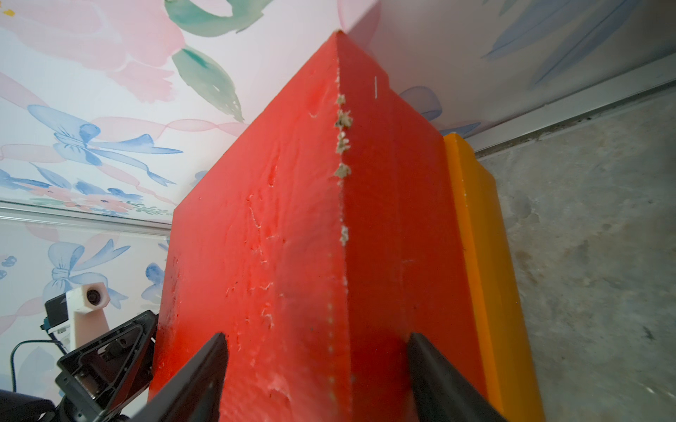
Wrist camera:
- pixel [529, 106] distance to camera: 0.25 metres
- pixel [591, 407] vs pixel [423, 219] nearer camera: Pixel [423, 219]
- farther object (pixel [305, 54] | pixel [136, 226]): Pixel [136, 226]
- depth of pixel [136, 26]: 0.18 metres
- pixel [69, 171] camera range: 0.41 metres
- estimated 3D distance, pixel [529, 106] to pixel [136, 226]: 0.87 metres
